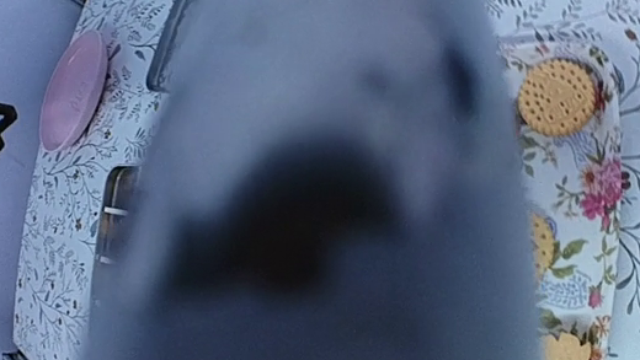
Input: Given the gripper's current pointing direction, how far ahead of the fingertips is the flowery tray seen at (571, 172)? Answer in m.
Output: 0.123
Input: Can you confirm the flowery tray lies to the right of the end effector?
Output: Yes.
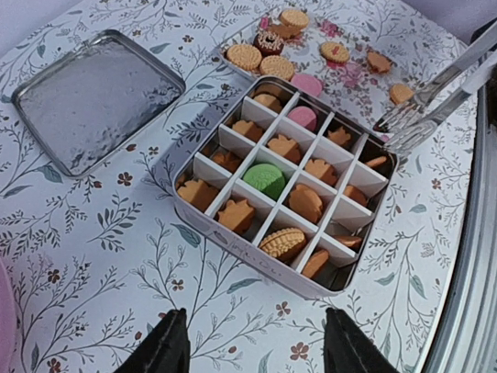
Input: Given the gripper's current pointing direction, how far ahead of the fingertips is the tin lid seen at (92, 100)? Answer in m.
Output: 0.288
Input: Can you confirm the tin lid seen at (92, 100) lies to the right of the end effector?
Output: No.
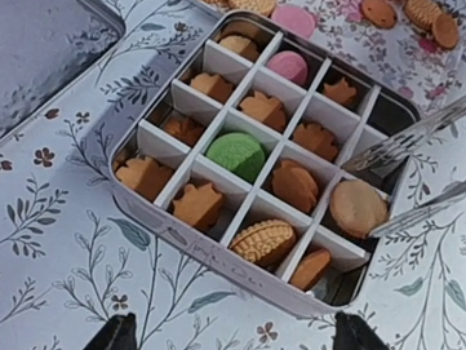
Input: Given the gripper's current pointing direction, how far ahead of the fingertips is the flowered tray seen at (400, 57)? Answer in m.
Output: 0.352
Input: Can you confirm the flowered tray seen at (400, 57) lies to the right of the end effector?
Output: Yes.
